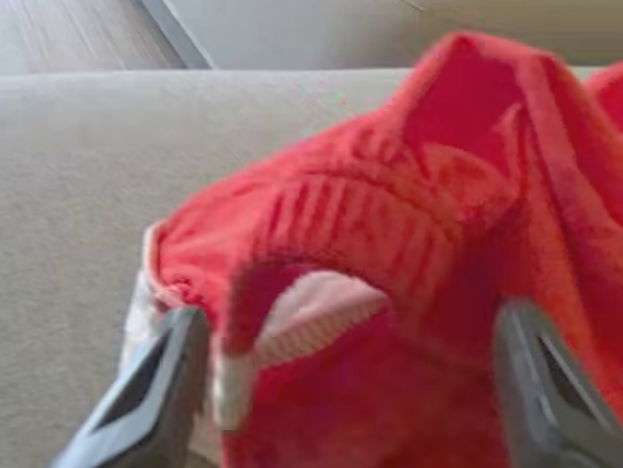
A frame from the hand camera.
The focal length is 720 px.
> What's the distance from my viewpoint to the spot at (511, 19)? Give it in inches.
approx. 23.9 inches
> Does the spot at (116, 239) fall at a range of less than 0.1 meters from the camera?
nope
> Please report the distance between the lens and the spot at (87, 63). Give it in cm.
approx. 100.4 centimeters
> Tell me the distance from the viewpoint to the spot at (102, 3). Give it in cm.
approx. 113.0 centimeters
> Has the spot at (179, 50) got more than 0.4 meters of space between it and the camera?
yep
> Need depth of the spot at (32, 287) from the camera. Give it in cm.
approx. 24.3 centimeters
